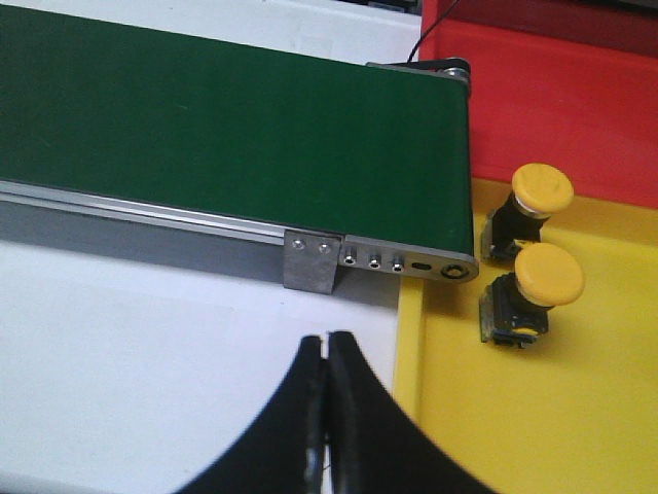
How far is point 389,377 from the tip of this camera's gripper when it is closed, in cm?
21.2

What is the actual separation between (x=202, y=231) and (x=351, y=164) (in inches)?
3.93

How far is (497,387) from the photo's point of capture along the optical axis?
1.045 feet

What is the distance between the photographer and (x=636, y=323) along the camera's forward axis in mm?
352

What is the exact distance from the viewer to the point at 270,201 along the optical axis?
0.969 ft

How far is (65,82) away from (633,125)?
0.47 metres

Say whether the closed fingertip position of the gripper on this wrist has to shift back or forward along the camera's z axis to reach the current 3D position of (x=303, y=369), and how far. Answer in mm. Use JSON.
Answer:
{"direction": "back", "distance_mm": 22}

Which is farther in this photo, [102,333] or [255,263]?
[255,263]

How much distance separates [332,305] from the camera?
34.1 cm

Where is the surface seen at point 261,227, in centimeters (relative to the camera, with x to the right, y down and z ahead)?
(-3.7, -0.4, 29.0)

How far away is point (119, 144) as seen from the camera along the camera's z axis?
30.6cm

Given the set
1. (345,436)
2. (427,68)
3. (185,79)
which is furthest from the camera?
(427,68)

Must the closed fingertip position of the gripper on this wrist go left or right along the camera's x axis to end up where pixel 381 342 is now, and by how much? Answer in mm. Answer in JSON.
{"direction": "right", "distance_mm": 34}

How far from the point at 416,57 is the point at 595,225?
0.21 m

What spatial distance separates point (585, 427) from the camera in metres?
0.31

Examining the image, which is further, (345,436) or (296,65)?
(296,65)

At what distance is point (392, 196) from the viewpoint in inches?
12.06

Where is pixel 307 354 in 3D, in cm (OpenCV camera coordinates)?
(-0.4, 2.4, 10.2)

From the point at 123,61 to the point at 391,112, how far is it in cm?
18.4

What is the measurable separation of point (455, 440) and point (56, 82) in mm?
333

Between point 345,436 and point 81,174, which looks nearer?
point 345,436

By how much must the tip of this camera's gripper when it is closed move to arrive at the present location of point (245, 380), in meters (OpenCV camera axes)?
(-0.052, 0.056, 0.192)

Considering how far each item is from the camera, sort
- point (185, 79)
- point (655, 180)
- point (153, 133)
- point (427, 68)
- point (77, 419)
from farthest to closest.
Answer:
point (655, 180), point (427, 68), point (185, 79), point (153, 133), point (77, 419)

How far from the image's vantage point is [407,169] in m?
0.32

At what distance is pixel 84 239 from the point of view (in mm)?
350

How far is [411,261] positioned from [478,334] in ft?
0.28

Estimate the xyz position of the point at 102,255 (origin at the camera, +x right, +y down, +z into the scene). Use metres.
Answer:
(-0.151, 0.014, 0.344)
